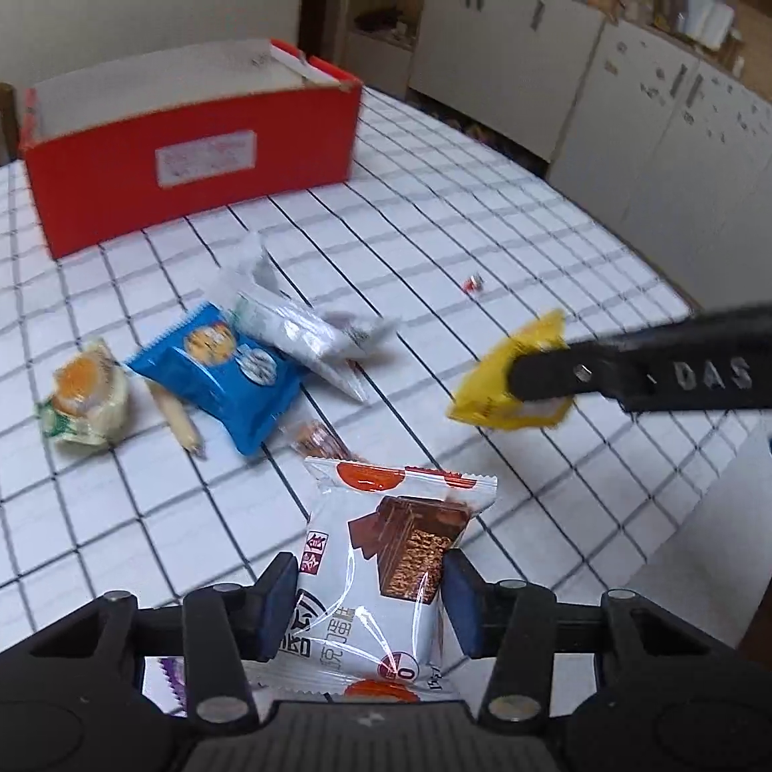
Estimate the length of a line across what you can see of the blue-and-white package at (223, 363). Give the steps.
Actual size ≈ 4.5 cm
Edges: (193, 403), (245, 336)
Apparent size = √((245 - 193)² + (403 - 336)²) = 85 px
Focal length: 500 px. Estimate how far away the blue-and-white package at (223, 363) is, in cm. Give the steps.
Distance = focal length × actual size / apparent size = 500 × 4.5 / 85 = 26.5 cm
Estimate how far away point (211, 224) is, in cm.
36.8
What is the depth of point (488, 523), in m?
0.259
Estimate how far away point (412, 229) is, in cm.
39.7
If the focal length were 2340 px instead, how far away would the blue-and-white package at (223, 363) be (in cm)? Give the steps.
Distance = focal length × actual size / apparent size = 2340 × 4.5 / 85 = 123.9 cm
